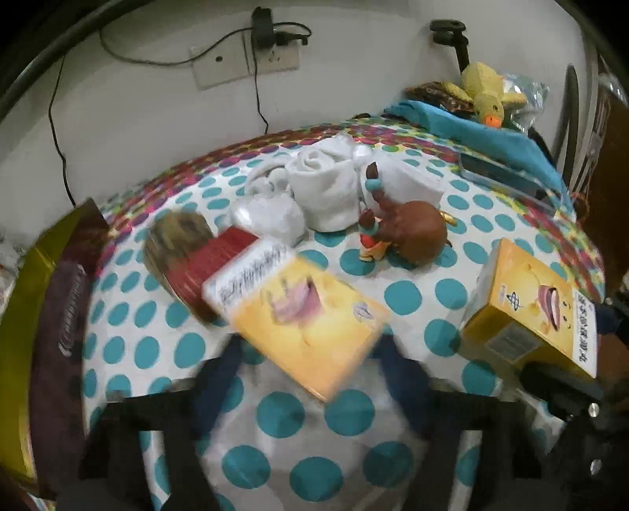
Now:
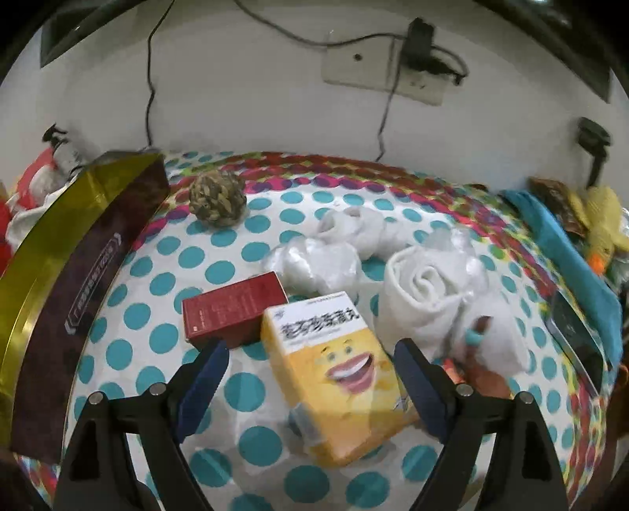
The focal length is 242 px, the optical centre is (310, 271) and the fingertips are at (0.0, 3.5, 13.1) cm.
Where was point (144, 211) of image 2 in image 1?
[93, 250]
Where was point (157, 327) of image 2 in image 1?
[138, 310]
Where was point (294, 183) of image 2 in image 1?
[205, 174]
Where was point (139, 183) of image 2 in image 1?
[80, 235]
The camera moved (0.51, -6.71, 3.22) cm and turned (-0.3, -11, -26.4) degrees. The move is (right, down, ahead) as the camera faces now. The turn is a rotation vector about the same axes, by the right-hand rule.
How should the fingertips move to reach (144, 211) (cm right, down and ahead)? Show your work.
In image 1: (93, 250)
Lens distortion: too large to triangulate
Estimated depth ≈ 20.8 cm
Right of the camera ≈ -17.7 cm
Down from the camera ≈ -6.4 cm
From the fingertips = (right, down, depth) - fingertips = (-17.7, -6.4, 20.8) - (0.0, 3.5, 13.1) = (-17.7, -9.9, 7.7) cm
Between the fingers? no
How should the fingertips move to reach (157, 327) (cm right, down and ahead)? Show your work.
In image 1: (138, 310)
Lens distortion: too large to triangulate
Estimated depth ≈ 14.5 cm
Right of the camera ≈ -10.9 cm
Down from the camera ≈ 4.0 cm
From the fingertips = (right, down, depth) - fingertips = (-10.9, 4.0, 14.5) - (0.0, 3.5, 13.1) = (-10.9, 0.5, 1.4) cm
Between the fingers? no
